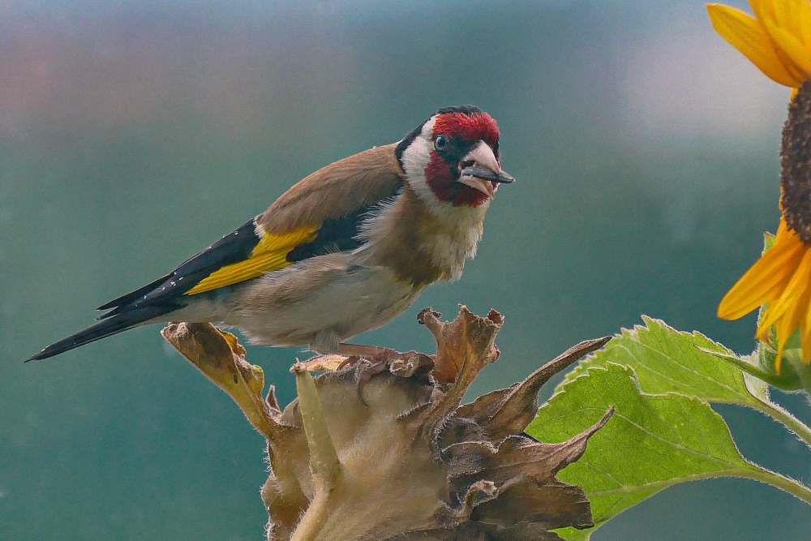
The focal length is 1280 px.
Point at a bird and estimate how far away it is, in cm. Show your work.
Location: (334, 247)
Edges: (26, 361), (500, 166)
Size in pixels = √((500 - 26)² + (361 - 166)²) = 513 px
Physical size ≈ 12.7 cm
Depth = focal length · physical size / size in pixels = 1280 · 12.7 / 513 = 31.7 cm
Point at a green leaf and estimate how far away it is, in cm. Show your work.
Location: (674, 364)
Edges: (606, 346), (753, 397)
Size in pixels = √((753 - 606)² + (397 - 346)²) = 156 px
Physical size ≈ 3.4 cm
Depth = focal length · physical size / size in pixels = 1280 · 3.4 / 156 = 27.9 cm
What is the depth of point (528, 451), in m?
0.24
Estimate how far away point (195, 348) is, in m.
0.27
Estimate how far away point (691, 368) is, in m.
0.28
